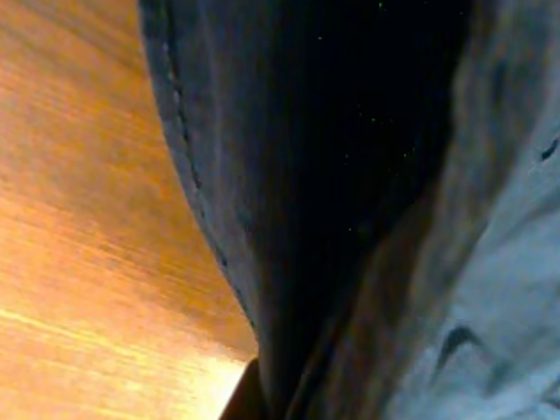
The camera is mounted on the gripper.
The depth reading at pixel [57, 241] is 22 centimetres.
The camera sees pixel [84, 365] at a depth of 24 centimetres.
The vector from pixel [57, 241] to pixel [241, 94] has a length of 9 centimetres.
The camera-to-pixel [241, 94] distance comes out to 20 centimetres.
